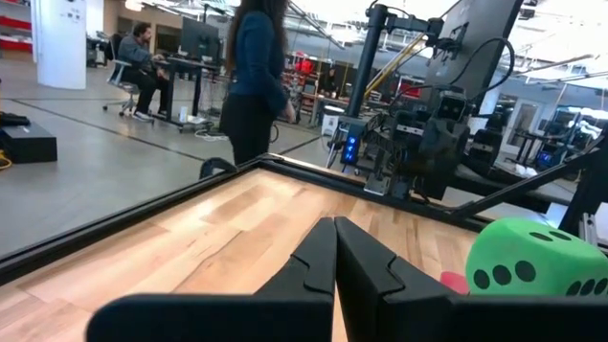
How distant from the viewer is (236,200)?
59.7 centimetres

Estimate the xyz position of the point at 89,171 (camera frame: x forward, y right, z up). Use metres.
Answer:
(2.663, -1.849, -0.001)

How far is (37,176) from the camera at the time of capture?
7.820 feet

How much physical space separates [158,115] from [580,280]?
16.777 feet

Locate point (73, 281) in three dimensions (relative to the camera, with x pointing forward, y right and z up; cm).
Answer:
(32.2, -24.2, -11.6)

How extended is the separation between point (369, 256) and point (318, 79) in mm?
5355

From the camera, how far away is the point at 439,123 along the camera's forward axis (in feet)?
1.813

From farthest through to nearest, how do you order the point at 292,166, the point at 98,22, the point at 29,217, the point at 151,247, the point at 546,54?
the point at 98,22, the point at 546,54, the point at 29,217, the point at 292,166, the point at 151,247

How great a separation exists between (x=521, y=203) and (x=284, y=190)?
76.0cm

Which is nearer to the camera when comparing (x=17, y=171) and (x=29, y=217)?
(x=29, y=217)

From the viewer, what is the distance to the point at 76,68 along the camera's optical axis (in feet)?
16.079

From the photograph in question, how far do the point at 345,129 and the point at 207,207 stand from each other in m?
0.728

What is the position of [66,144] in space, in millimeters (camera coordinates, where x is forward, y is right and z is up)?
(3136, -2411, 271)

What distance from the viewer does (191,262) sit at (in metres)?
0.391

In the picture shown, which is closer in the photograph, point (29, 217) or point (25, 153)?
point (29, 217)

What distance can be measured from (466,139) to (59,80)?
19.997 feet

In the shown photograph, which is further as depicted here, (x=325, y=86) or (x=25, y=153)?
(x=325, y=86)

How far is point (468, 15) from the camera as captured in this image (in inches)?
41.91

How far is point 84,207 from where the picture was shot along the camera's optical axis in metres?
2.097

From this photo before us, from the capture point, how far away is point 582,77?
14.032 feet

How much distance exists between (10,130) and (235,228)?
125.85 inches

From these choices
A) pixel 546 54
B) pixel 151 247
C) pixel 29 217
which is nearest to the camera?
pixel 151 247

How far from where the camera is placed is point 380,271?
66mm
